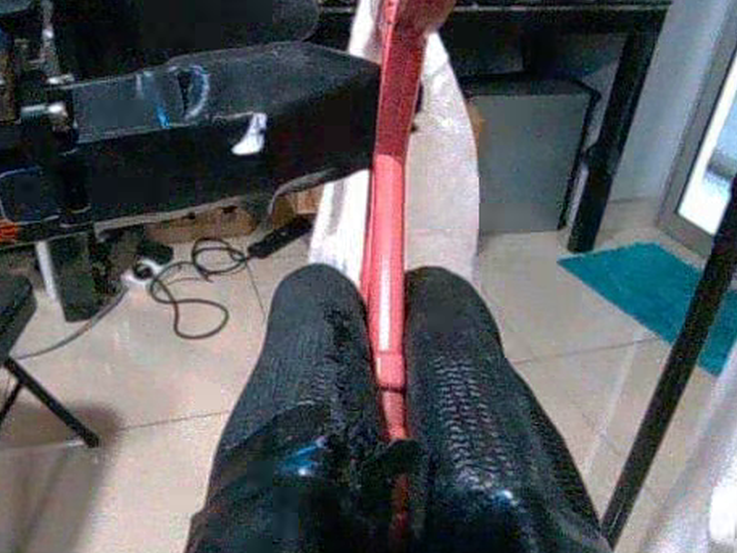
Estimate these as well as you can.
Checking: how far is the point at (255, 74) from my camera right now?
The camera is 10.5 cm from the point at (255, 74).
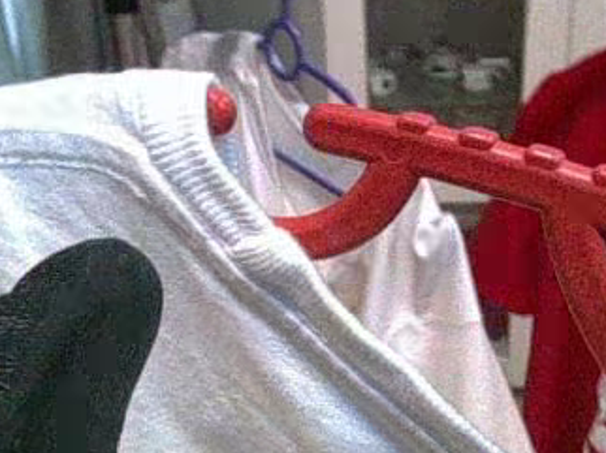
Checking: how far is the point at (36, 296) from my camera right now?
The camera is 8.2 cm from the point at (36, 296).
